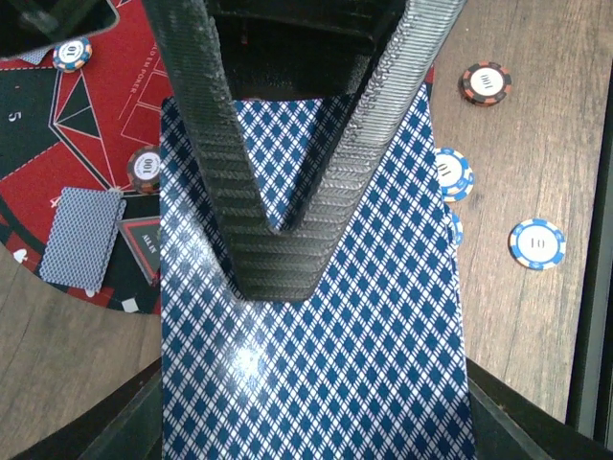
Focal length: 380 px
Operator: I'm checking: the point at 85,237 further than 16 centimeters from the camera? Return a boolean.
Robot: true
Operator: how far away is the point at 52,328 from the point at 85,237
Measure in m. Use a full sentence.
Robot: Measured in 3D, the distance from the point at 85,237 to the point at 52,328 is 0.085 meters.
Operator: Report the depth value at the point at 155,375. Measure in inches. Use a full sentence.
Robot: Seen from the camera, the point at 155,375 lies at a depth of 2.9 inches.
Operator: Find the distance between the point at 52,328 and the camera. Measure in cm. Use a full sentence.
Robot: Seen from the camera, the point at 52,328 lies at a depth of 32.9 centimeters.
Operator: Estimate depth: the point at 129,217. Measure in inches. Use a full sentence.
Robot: In camera coordinates, the point at 129,217 has a depth of 13.4 inches.
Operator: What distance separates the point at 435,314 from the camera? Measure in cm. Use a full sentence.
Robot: The camera sees the point at 435,314 at a depth of 7.2 centimeters.
